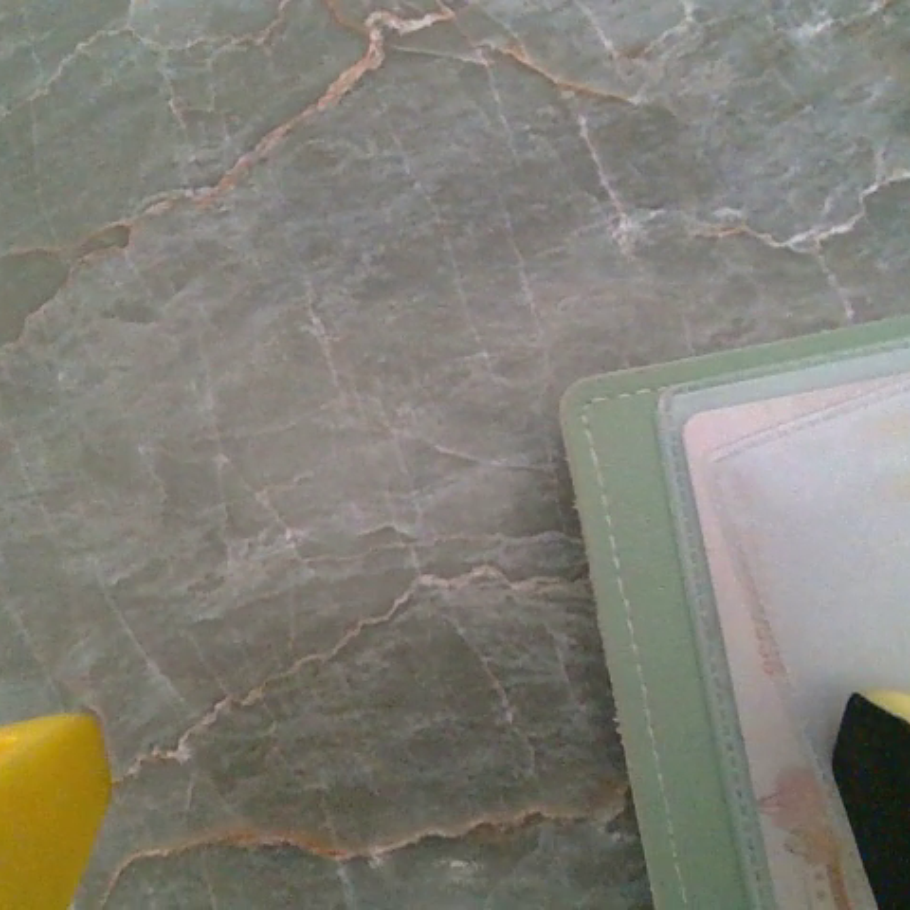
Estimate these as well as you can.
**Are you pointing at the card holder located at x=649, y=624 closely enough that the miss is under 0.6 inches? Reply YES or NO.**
NO

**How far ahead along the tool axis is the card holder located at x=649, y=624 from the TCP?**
Looks like 0.6 inches.

